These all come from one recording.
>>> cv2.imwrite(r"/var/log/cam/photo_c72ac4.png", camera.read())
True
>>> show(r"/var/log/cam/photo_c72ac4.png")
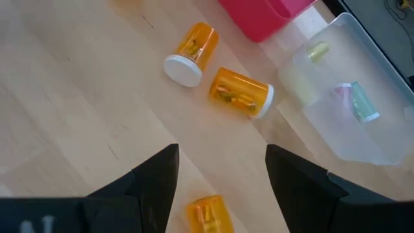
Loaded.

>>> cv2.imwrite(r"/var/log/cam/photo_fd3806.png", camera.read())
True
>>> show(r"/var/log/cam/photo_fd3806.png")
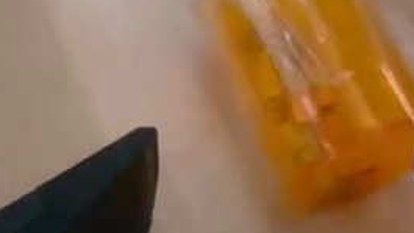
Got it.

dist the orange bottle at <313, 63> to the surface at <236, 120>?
3.6 cm
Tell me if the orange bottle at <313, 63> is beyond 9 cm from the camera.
Yes
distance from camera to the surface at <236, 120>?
14.6 cm
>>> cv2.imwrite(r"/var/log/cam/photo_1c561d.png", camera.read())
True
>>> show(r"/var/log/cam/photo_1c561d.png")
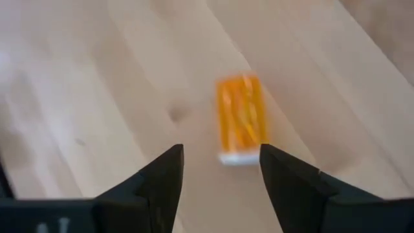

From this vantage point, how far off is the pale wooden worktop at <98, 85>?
24.8 cm
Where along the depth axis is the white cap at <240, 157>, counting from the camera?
16.1 cm
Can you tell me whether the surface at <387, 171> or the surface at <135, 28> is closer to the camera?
The surface at <387, 171>
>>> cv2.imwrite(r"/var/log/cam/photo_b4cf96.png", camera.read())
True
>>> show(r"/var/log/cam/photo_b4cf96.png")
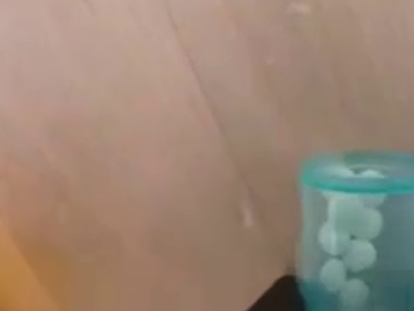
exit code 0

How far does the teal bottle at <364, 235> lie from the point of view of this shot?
8.8 cm
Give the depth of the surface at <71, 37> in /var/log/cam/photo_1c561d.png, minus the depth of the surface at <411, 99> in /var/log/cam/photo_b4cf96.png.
15.9 cm
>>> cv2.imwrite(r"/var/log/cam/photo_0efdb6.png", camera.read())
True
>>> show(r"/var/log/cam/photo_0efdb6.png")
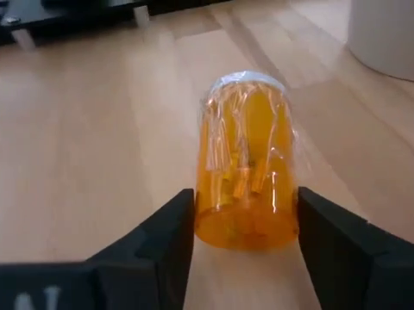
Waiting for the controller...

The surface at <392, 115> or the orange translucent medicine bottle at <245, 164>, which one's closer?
The orange translucent medicine bottle at <245, 164>
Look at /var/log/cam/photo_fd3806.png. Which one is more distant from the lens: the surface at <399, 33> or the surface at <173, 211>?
The surface at <399, 33>
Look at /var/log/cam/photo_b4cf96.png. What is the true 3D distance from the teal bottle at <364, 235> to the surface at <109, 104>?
5.5 cm
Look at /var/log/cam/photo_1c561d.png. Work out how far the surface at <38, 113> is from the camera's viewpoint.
27.1 cm
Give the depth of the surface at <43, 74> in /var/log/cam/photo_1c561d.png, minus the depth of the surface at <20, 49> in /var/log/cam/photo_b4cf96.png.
15.9 cm
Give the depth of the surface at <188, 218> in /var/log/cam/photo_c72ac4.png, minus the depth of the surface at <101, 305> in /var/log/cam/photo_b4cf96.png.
10.7 cm
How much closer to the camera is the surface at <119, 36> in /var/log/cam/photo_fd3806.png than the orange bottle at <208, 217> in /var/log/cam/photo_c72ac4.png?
5.0 cm
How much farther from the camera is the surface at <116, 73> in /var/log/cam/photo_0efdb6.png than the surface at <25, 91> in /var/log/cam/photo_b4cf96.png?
11.5 cm
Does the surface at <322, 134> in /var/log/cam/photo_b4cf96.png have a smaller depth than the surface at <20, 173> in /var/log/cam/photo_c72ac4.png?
Yes
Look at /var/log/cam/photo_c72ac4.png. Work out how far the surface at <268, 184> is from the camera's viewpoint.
27.1 cm
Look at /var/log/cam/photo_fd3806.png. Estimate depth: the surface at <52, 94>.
14.9 cm
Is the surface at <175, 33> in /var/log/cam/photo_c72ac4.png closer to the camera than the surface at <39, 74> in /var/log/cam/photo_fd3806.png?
No
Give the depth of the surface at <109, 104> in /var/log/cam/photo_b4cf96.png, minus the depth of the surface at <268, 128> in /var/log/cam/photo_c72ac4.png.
-18.0 cm
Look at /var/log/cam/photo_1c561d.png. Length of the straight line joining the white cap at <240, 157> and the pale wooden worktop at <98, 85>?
19.3 cm
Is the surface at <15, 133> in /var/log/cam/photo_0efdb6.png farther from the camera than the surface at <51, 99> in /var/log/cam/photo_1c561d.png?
No
